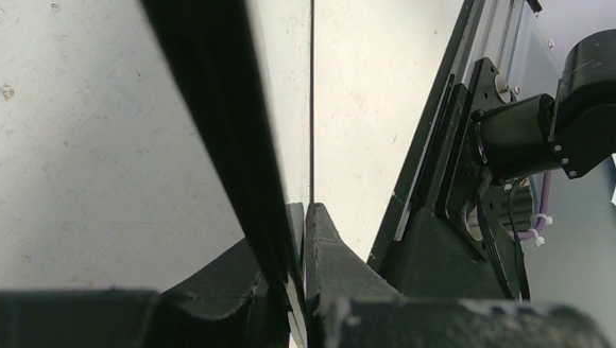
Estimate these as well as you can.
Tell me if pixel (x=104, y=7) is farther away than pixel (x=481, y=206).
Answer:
no
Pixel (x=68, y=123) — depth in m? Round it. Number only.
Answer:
0.18
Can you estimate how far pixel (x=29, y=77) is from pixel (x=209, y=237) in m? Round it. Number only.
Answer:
0.10
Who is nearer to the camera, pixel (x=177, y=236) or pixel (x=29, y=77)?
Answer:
pixel (x=29, y=77)
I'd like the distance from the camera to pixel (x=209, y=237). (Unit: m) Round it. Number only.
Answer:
0.21
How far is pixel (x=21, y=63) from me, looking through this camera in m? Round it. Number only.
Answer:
0.18
